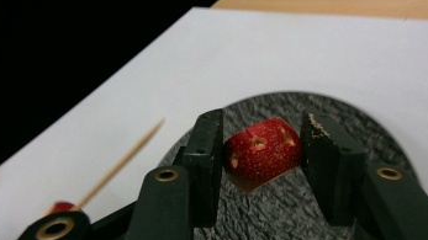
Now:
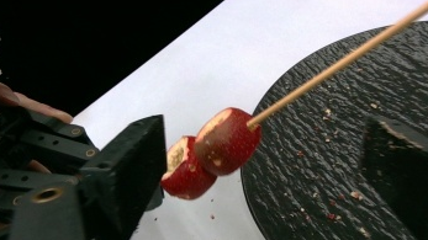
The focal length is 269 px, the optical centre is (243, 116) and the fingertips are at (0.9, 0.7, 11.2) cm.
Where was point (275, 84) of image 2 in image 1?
[178, 142]
